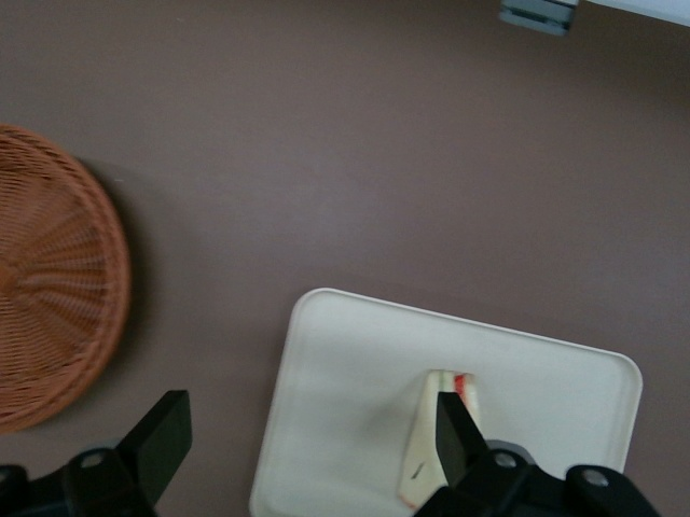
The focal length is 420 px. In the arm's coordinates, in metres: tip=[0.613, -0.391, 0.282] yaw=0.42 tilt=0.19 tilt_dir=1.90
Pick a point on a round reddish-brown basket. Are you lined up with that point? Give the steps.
Round reddish-brown basket: at (63, 247)
Spot straight below the gripper: (330, 320)
Error right in the picture ≈ -0.271 m
Error up in the picture ≈ 0.080 m
Picture right, in the arm's axes = (cos(yaw), sin(yaw)) = (cos(0.42), sin(0.42)) = (0.913, 0.408)
Picture up, in the arm's axes = (-sin(yaw), cos(yaw)) = (-0.408, 0.913)
Move = error right · picture right + error up · picture up = -0.271 · (0.913, 0.408) + 0.080 · (-0.408, 0.913) = (-0.280, -0.038) m
Target = tip + move = (0.613, -0.391) + (-0.280, -0.038) = (0.333, -0.429) m
Length of the move = √((-0.280)² + (-0.038)²) = 0.283 m
Lined up (within 0.02 m)? 0.283 ≥ 0.02, so no
